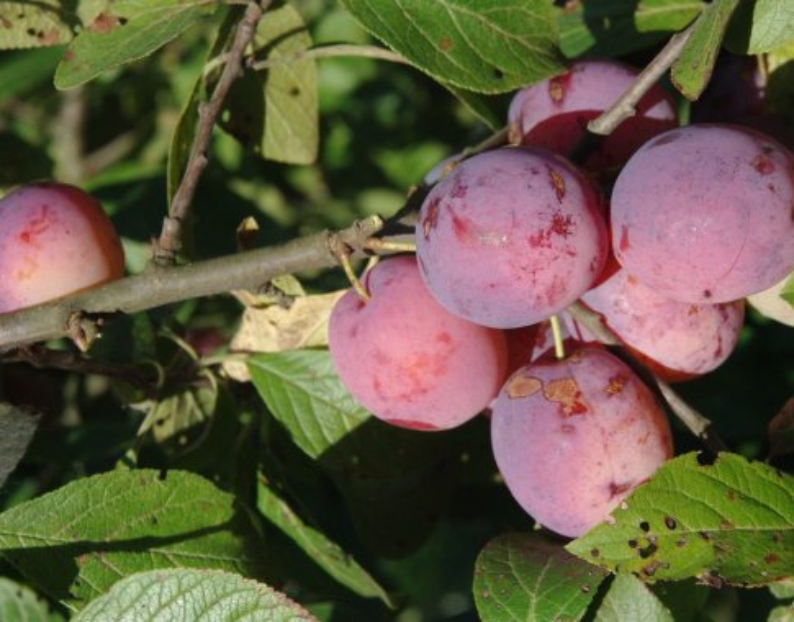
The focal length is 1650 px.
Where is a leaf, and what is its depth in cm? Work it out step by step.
Position in the image: (359, 449)
Opposite edges: (261, 354), (434, 522)
Span in pixels = √((434 - 261)² + (522 - 354)²) = 241 px
Physical span ≈ 5.0 cm
Depth = focal length × physical span / span in pixels = 1650 × 5.0 / 241 = 34.2 cm
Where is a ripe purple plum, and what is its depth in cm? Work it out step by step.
Position in the image: (511, 238)
Opposite edges: (421, 270), (600, 203)
Span in pixels = √((600 - 421)² + (270 - 203)²) = 191 px
Physical span ≈ 3.2 cm
Depth = focal length × physical span / span in pixels = 1650 × 3.2 / 191 = 27.6 cm
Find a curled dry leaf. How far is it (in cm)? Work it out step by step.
Position in the image: (280, 329)
Opposite edges: (223, 364), (342, 293)
Span in pixels = √((342 - 223)² + (364 - 293)²) = 139 px
Physical span ≈ 2.9 cm
Depth = focal length × physical span / span in pixels = 1650 × 2.9 / 139 = 34.4 cm
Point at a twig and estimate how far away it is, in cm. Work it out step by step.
Position in the image: (329, 54)
Opposite edges: (251, 64), (403, 56)
Span in pixels = √((403 - 251)² + (64 - 56)²) = 152 px
Physical span ≈ 3.1 cm
Depth = focal length × physical span / span in pixels = 1650 × 3.1 / 152 = 33.7 cm
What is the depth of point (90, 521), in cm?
30.8
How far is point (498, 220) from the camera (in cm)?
27.4
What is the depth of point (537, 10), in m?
0.306
